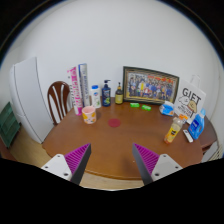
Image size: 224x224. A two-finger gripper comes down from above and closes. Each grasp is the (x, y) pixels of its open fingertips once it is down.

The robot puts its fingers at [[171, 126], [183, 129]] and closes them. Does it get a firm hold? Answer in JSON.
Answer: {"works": false, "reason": "slips"}

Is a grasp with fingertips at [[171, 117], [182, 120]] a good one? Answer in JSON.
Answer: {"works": false, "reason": "slips"}

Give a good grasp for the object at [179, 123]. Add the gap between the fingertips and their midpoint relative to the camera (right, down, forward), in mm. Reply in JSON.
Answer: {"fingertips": [[171, 122], [183, 124]], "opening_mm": 87, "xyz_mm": [373, 69, 393]}

